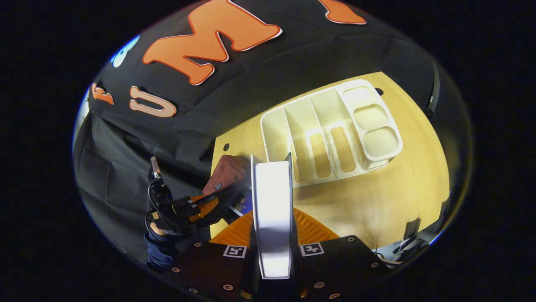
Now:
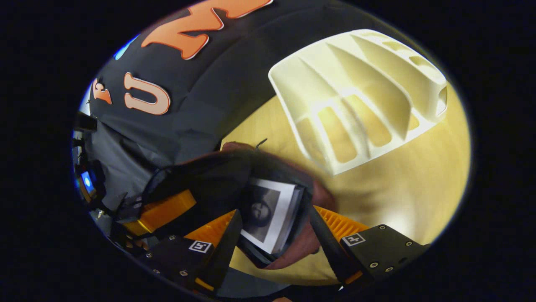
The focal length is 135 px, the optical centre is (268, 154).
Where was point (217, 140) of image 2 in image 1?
[212, 138]
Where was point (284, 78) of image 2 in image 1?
[270, 121]
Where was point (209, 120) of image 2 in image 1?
[208, 125]
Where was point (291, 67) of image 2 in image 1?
[278, 115]
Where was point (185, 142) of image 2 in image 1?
[184, 139]
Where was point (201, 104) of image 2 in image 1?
[203, 115]
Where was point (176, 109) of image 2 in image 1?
[180, 115]
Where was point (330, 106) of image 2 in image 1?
[299, 138]
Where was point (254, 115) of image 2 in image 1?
[245, 125]
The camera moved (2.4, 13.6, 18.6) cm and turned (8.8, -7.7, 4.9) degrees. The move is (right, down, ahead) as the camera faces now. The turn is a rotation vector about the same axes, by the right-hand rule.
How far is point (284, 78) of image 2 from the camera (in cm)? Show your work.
Match in image 1: (270, 121)
Lens distortion: too large to triangulate
Depth ≈ 25.4 cm
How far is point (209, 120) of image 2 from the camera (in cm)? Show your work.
Match in image 1: (208, 125)
Lens distortion: too large to triangulate
Depth ≈ 58.3 cm
